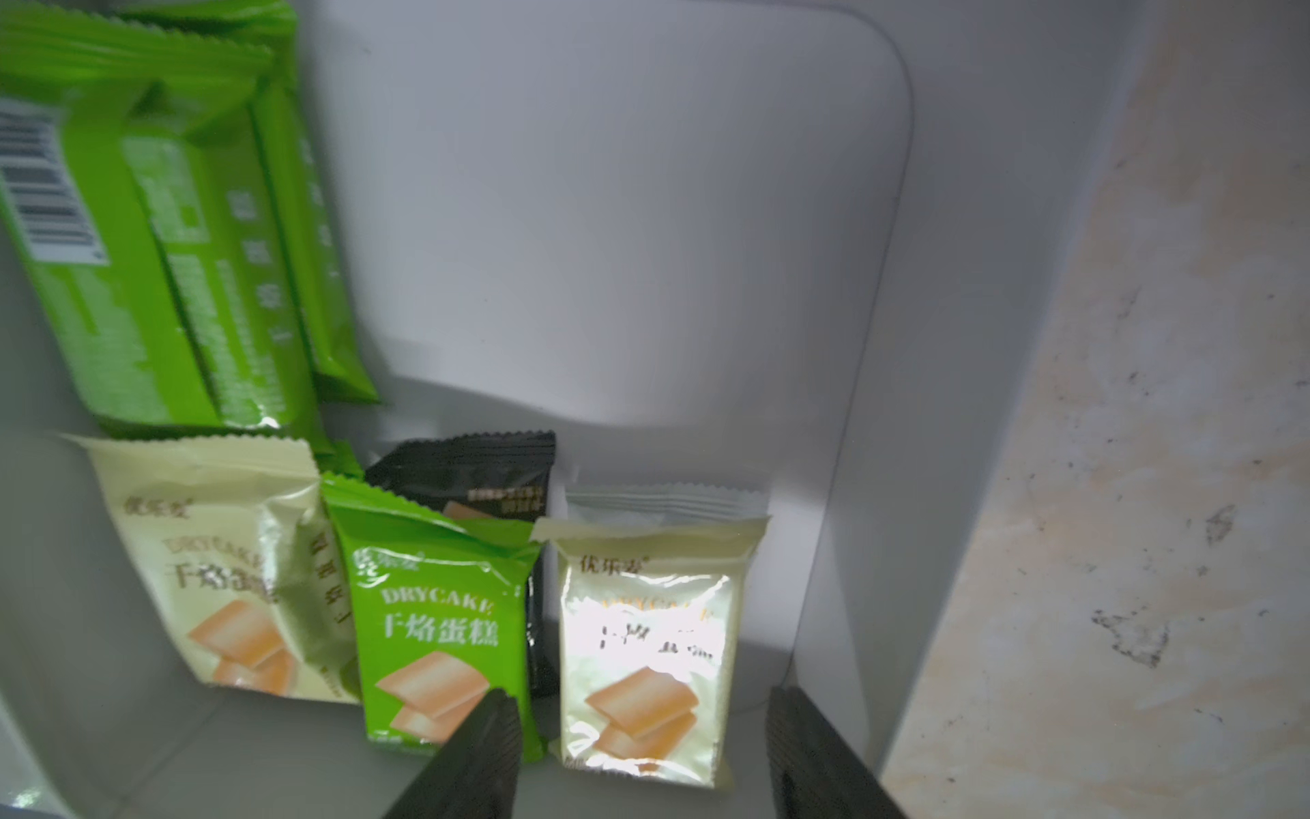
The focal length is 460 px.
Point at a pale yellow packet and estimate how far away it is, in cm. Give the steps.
Location: (646, 622)
Edge pixels: (660, 527), (666, 780)
Span in pixels = √((666 − 660)² + (780 − 527)²) = 253 px
True span ≈ 6.3 cm
Distance = focal length × true span ÷ span in pixels = 460 × 6.3 ÷ 253 = 11.5 cm
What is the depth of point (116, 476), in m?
0.100
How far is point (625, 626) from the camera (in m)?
0.106
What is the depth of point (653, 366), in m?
0.118
